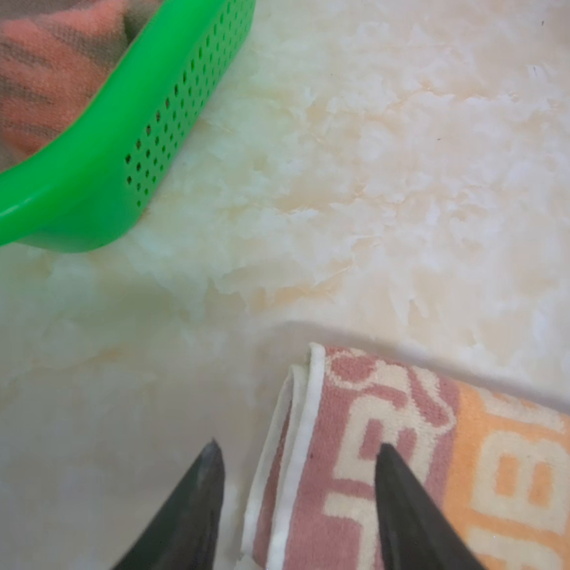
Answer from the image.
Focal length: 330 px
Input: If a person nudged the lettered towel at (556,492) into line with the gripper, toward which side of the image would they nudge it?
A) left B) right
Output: A
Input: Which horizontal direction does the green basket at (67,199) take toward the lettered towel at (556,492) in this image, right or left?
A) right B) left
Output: A
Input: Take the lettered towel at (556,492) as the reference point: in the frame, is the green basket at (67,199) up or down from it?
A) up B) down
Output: A
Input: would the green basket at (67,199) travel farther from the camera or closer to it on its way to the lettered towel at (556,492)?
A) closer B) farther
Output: B
